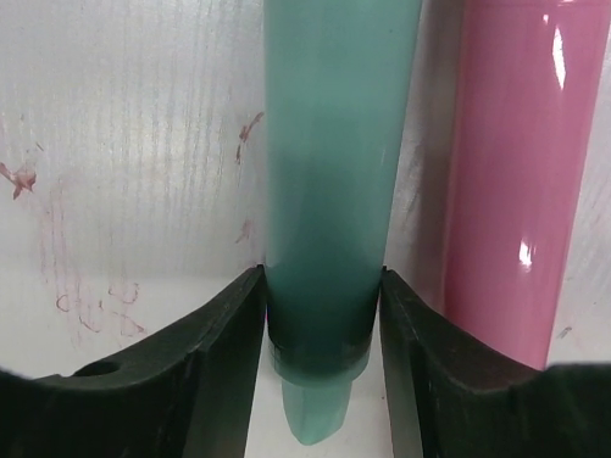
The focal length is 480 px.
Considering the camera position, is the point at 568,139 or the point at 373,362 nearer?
the point at 568,139

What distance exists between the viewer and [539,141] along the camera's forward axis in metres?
0.104

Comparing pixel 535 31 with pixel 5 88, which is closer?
pixel 535 31

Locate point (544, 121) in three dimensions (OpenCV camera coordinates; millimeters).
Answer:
(53, -24, 102)

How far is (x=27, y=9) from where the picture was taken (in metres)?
0.123

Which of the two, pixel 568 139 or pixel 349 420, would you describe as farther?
pixel 349 420

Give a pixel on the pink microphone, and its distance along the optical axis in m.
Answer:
[528, 143], 0.104 m

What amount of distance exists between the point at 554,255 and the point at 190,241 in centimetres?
10.6

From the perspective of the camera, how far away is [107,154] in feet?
0.461

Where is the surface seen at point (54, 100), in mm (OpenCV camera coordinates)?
(-68, -35, 134)

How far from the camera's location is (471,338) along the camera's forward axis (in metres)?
0.089

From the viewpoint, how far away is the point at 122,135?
5.43 inches

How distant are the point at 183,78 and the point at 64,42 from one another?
3.1cm

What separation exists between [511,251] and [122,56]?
112 millimetres

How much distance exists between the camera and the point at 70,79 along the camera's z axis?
131 millimetres

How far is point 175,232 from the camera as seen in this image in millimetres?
152

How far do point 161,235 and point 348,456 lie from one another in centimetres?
12.1

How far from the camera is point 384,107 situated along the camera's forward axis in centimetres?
10.1
